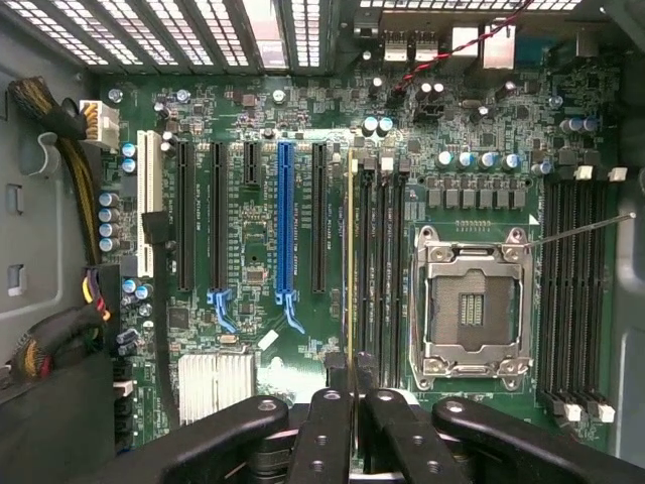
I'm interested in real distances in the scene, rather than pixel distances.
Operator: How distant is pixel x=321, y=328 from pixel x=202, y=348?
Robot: 77 mm
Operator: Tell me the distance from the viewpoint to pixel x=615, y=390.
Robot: 247 mm
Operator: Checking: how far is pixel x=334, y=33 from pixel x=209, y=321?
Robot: 177 mm
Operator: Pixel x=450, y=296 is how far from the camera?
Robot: 246 mm
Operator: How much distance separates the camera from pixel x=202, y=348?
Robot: 249 mm
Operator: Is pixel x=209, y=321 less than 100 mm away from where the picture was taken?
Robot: no
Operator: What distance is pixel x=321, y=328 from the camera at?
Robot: 248 mm
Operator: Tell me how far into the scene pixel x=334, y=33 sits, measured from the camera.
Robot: 195 mm
